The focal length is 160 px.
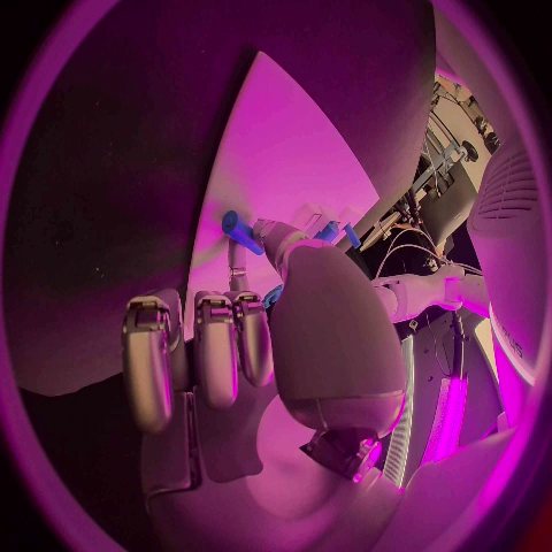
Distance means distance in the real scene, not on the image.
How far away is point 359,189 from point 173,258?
0.828 ft

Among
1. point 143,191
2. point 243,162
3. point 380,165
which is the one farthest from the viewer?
point 380,165

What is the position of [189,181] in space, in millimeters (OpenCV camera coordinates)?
(-47, -43, 75)

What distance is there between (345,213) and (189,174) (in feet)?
0.817

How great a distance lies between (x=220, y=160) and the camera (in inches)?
2.84

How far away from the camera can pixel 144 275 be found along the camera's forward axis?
0.101 metres

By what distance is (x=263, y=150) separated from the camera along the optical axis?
8.2 centimetres

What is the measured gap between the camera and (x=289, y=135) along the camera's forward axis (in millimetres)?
82

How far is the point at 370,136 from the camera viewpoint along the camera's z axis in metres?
0.120

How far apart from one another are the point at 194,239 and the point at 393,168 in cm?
35.3

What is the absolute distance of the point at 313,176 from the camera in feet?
0.416

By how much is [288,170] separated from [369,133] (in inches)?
4.13

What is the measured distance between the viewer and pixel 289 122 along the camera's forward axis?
74mm

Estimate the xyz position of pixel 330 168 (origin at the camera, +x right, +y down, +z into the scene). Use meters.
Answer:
(0.057, -0.083, 0.130)

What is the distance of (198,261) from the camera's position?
127mm

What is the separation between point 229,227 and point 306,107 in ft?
0.269

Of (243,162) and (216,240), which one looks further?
(216,240)

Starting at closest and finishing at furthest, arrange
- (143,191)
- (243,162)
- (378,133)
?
1. (143,191)
2. (243,162)
3. (378,133)

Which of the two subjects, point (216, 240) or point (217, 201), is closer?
point (217, 201)

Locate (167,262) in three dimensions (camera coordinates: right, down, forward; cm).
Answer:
(-8.5, -0.8, 10.9)

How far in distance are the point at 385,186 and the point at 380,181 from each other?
3.09 inches

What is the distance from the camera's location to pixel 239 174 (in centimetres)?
8.7
